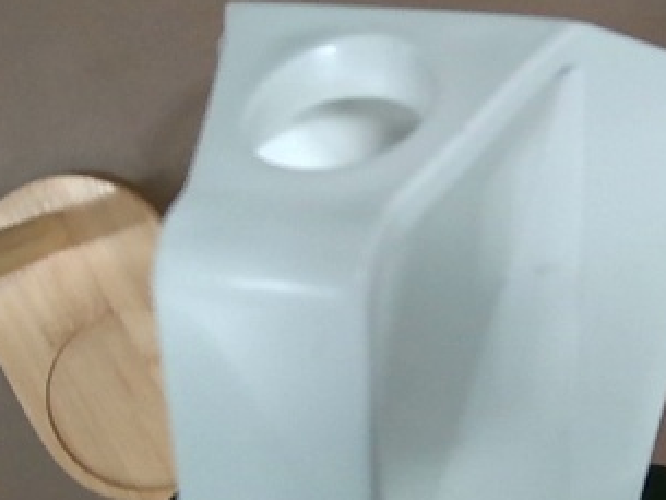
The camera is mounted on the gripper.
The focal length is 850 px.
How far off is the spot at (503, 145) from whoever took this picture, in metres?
0.096 m.
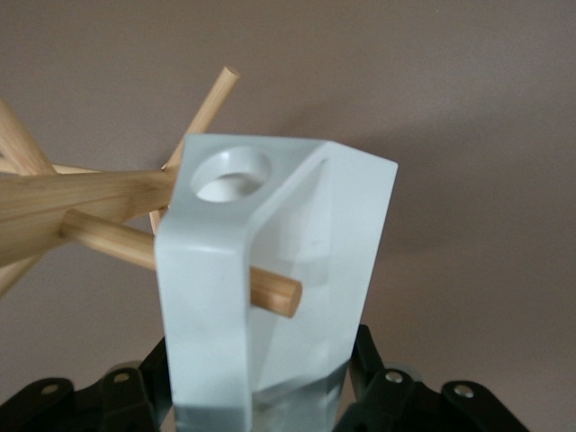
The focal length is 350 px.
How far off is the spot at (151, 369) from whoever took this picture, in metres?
0.118 m.
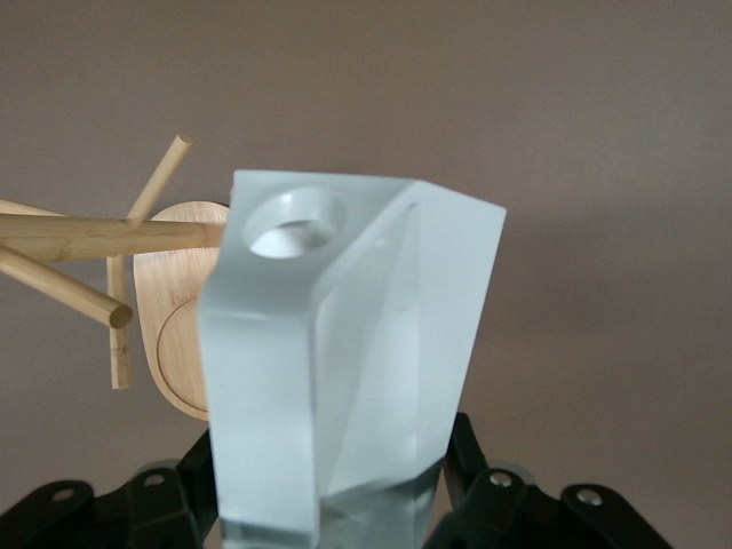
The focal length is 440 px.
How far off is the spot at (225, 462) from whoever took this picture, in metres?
0.098 m.
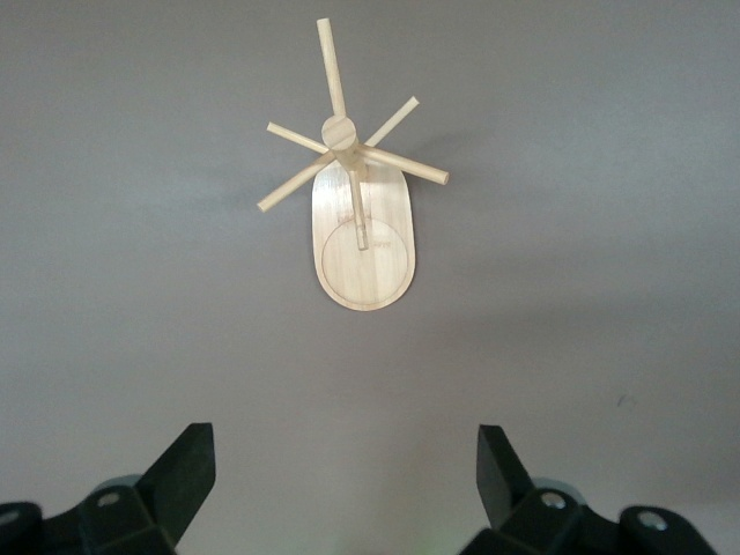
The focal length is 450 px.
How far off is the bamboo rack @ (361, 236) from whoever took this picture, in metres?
0.546 m.
